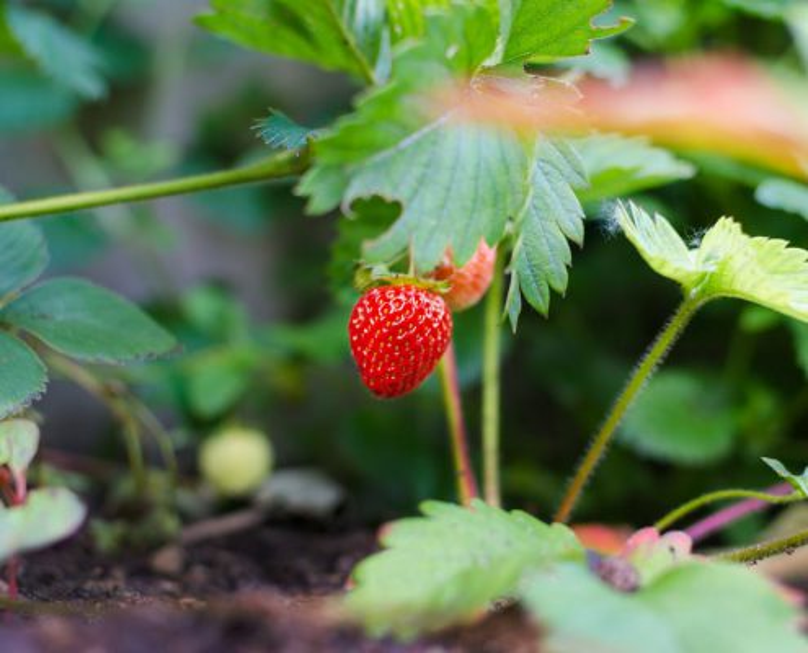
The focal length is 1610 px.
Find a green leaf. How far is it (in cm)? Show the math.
Location: (451, 565)
Edges: (346, 604), (563, 526)
Apparent size = √((563 - 346)² + (604 - 526)²) = 231 px
Actual size ≈ 4.6 cm
Distance = focal length × actual size / apparent size = 1610 × 4.6 / 231 = 32.1 cm
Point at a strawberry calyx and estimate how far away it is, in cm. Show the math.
Location: (395, 279)
Edges: (355, 275), (451, 286)
Apparent size = √((451 - 355)² + (286 - 275)²) = 97 px
Actual size ≈ 2.3 cm
Distance = focal length × actual size / apparent size = 1610 × 2.3 / 97 = 38.2 cm
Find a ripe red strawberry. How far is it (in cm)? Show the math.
Location: (399, 337)
Edges: (374, 394), (420, 288)
Apparent size = √((420 - 374)² + (394 - 288)²) = 116 px
Actual size ≈ 2.7 cm
Distance = focal length × actual size / apparent size = 1610 × 2.7 / 116 = 37.5 cm
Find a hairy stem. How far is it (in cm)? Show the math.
Location: (490, 387)
Edges: (490, 501), (500, 253)
Apparent size = √((500 - 490)² + (501 - 253)²) = 248 px
Actual size ≈ 7.0 cm
Distance = focal length × actual size / apparent size = 1610 × 7.0 / 248 = 45.4 cm
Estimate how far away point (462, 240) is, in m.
0.35
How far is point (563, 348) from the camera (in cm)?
61.5
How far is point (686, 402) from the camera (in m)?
0.55
